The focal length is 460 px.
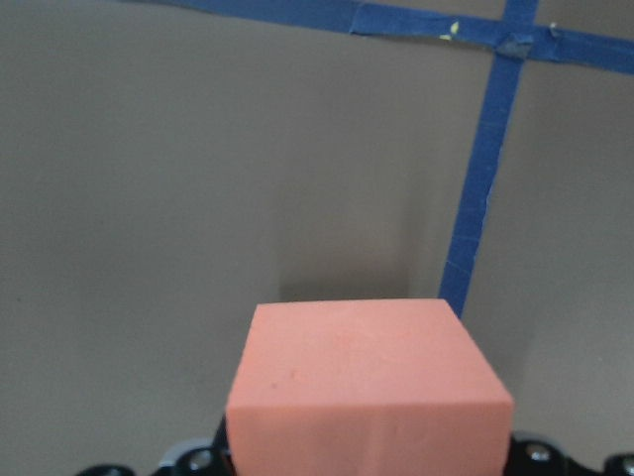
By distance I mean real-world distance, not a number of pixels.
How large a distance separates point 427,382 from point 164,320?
103 millimetres

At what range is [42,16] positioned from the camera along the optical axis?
5.74 inches

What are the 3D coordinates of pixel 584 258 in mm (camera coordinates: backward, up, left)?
(-159, -6, -92)

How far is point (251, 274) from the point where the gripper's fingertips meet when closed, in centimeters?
5.8

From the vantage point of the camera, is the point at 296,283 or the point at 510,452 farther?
the point at 296,283

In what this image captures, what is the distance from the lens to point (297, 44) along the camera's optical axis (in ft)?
0.48

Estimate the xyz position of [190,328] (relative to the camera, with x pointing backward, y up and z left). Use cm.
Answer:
(-16.9, -3.3, 4.7)

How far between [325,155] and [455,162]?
4.3 centimetres

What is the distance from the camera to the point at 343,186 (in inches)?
6.12

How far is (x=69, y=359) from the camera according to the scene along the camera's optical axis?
0.17m

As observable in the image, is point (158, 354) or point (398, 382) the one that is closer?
point (398, 382)

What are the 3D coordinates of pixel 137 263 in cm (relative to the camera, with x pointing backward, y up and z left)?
(-16.4, -0.8, 6.5)

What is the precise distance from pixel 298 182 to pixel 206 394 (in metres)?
0.09

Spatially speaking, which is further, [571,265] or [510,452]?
[571,265]

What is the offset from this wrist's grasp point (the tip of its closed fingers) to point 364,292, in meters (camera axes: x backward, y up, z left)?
(-0.004, 0.039, -0.004)

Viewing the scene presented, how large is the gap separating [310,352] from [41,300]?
4.43 inches

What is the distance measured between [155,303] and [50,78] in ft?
0.27

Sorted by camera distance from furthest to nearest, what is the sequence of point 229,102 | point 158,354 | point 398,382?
point 158,354 > point 229,102 > point 398,382

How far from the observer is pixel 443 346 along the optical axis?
11.9 centimetres

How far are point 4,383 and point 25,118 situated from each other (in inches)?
4.01

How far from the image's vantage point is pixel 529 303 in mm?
163

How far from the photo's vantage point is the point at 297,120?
0.495ft

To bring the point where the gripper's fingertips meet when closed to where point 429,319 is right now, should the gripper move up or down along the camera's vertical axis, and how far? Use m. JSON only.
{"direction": "up", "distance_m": 0.035}

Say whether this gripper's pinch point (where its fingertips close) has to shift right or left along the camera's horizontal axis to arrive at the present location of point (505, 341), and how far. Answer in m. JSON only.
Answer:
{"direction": "right", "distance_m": 0.056}

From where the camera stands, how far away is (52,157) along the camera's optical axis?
156 mm

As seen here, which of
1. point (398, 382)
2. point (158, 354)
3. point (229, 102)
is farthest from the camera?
point (158, 354)

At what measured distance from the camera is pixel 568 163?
151 millimetres
